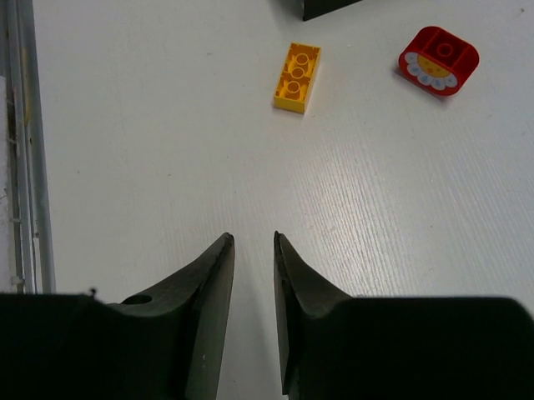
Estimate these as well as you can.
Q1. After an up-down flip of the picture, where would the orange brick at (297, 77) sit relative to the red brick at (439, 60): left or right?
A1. left

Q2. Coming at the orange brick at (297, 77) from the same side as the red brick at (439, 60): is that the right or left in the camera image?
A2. right

